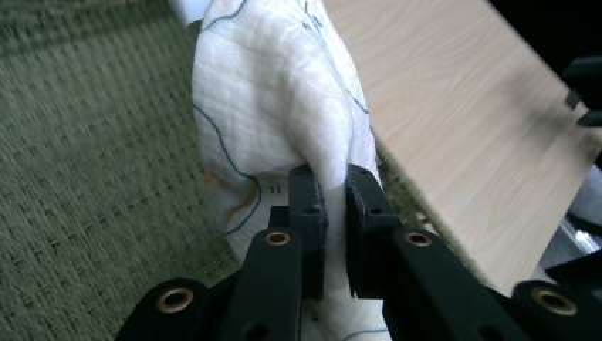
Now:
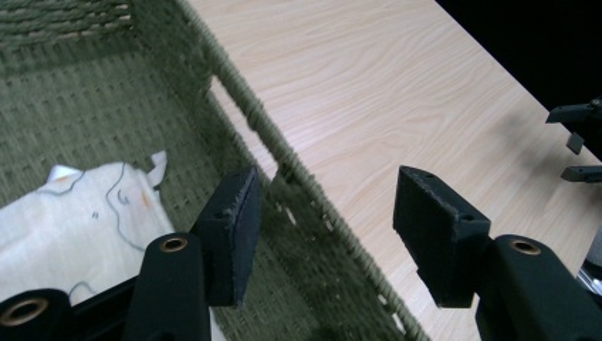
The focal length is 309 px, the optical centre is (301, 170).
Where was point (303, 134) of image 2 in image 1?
hidden
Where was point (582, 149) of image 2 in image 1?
[579, 104]
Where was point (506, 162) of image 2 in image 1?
[509, 117]
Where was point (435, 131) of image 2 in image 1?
[446, 89]
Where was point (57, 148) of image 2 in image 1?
[126, 106]
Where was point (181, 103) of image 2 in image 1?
hidden
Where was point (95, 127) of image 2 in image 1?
[154, 87]
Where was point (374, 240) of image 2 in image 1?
hidden
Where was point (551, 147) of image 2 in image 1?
[551, 103]
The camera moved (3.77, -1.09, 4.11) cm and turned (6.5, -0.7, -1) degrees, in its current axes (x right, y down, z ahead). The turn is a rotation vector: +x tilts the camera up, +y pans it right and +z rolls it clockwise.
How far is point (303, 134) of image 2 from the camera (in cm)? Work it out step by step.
Same point in image 1: hidden, so can't triangulate
Depth ≈ 32.0 cm
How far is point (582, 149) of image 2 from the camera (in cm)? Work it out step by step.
Same point in image 1: (579, 104)
Lens distortion: small
Corrected for the turn = (579, 104) rotated by (-6.5, 0.7, 1) degrees = (582, 144)
Shift in y = 144 − 149 = -5 px, too small to triangulate
Depth ≈ 47.2 cm
